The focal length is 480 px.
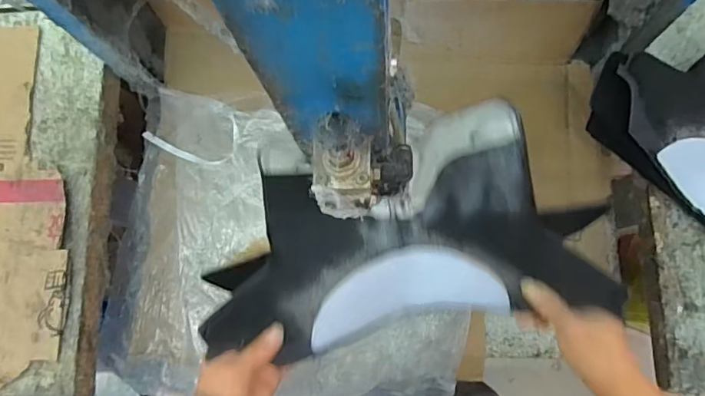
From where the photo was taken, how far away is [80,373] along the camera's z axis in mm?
572

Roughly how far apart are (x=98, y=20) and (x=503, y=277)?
21.03 inches

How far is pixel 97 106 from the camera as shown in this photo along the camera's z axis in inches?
24.61

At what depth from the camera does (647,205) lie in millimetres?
580

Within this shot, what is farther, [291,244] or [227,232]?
[227,232]

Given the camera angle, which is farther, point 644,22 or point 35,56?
point 35,56

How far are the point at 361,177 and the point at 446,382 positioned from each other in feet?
1.44

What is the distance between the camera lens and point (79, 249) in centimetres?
58.6

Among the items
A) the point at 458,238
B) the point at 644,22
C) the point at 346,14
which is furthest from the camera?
the point at 644,22

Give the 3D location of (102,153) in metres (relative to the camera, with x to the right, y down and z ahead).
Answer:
(-0.325, -0.057, 0.622)

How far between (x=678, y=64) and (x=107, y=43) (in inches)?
27.46

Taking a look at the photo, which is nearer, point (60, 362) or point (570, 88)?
point (60, 362)

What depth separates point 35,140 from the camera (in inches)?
24.34

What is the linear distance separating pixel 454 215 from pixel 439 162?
0.05 m

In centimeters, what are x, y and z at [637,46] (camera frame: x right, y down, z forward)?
(32.7, -17.4, 55.0)

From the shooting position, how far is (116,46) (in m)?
0.58

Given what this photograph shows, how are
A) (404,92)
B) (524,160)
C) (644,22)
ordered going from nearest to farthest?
(404,92) < (524,160) < (644,22)

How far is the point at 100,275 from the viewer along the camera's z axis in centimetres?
60.6

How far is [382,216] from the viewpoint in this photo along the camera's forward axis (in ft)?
1.46

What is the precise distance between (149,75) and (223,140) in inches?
5.19

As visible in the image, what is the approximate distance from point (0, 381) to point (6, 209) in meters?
0.21

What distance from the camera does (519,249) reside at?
42.2cm

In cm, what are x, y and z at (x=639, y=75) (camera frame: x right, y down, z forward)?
(29.4, -12.6, 49.0)
